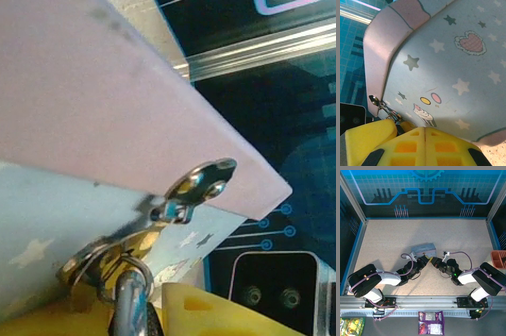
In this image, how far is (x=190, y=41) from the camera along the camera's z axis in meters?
0.789

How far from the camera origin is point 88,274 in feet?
0.262

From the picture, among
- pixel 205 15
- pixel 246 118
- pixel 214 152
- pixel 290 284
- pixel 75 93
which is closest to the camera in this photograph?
pixel 75 93

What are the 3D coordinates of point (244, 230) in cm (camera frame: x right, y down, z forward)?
(12.7, 10.4, 71.0)

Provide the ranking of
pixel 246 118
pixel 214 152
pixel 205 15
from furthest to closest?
pixel 246 118 → pixel 205 15 → pixel 214 152

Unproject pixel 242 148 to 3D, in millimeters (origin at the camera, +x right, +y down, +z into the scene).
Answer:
(13, -4, 77)

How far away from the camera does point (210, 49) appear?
81.5cm

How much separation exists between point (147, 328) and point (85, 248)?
0.017 metres

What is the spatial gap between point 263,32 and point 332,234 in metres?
0.380

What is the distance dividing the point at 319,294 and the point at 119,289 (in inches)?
5.20

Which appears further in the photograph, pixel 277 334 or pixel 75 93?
pixel 277 334

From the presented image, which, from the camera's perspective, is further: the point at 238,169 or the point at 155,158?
the point at 238,169

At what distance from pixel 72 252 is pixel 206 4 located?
70.6cm

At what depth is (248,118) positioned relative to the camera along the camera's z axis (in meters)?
0.781

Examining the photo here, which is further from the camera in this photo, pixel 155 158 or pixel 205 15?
pixel 205 15

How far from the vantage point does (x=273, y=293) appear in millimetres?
189

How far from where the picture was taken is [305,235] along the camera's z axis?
674 mm

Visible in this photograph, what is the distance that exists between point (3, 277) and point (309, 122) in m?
0.732

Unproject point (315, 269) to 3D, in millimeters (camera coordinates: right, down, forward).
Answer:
(63, 43, 184)

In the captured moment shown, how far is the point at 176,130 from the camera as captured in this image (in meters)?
0.059

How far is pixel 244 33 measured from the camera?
2.555ft

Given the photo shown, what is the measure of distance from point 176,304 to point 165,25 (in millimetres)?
645

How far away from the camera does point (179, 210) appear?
0.259ft
